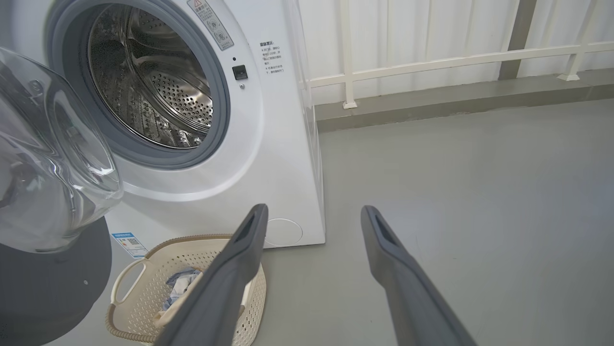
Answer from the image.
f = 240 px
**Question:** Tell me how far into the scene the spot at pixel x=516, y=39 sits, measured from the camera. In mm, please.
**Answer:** 1034 millimetres

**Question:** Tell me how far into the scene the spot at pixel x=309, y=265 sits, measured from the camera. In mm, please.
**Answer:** 589 millimetres

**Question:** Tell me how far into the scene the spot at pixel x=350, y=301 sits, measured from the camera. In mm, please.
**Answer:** 501 millimetres

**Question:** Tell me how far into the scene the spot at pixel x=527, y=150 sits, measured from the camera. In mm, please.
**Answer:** 828 millimetres

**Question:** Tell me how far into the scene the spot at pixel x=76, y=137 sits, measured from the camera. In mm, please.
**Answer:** 308 millimetres

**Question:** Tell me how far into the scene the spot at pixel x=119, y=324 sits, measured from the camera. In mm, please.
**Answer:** 422 millimetres

